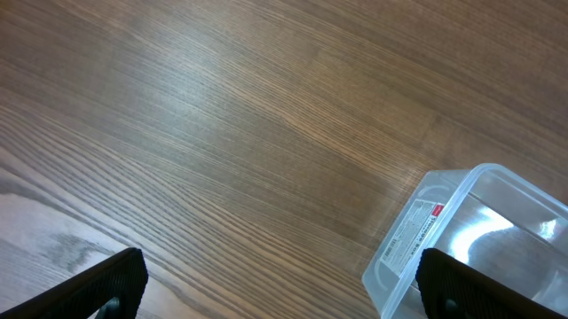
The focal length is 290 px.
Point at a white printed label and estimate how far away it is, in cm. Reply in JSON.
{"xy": [424, 211], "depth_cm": 29.0}
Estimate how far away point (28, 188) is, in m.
0.332
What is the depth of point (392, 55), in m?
0.347
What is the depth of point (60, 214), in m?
0.334
